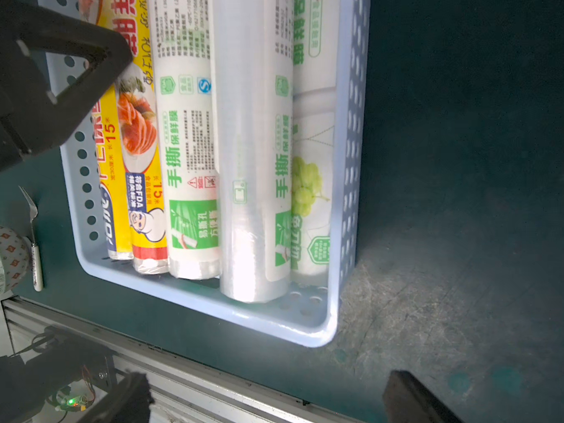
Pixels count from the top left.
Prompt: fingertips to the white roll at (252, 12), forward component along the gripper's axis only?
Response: Close to 112mm.

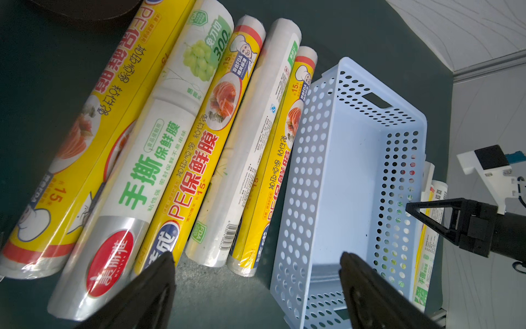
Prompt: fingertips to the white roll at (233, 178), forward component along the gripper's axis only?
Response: Close to 117mm.

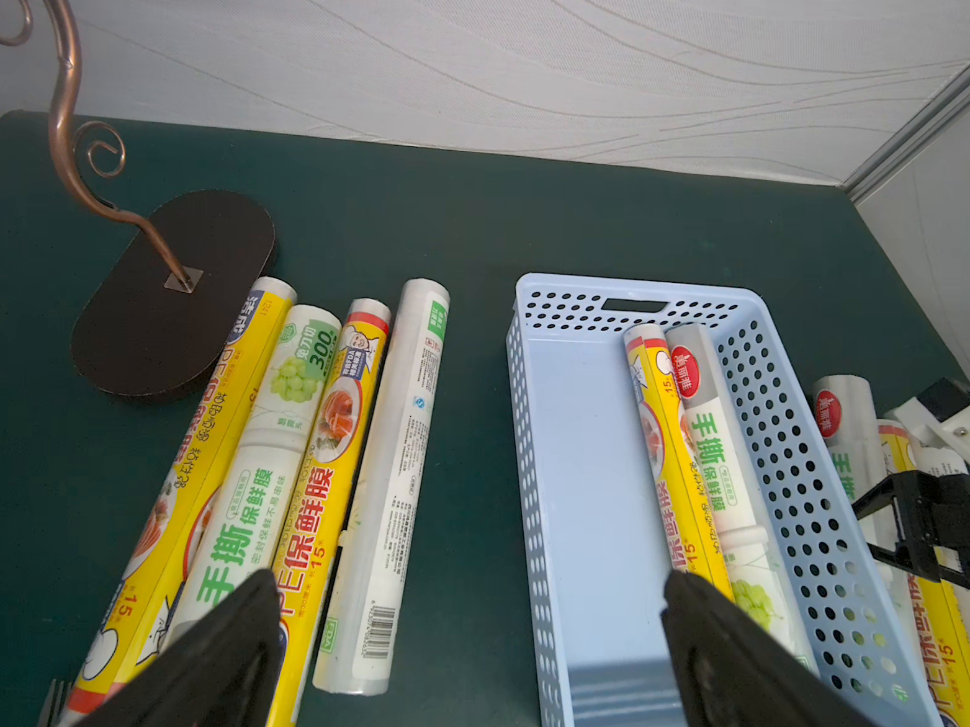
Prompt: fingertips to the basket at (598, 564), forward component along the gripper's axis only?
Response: Close to 181mm.

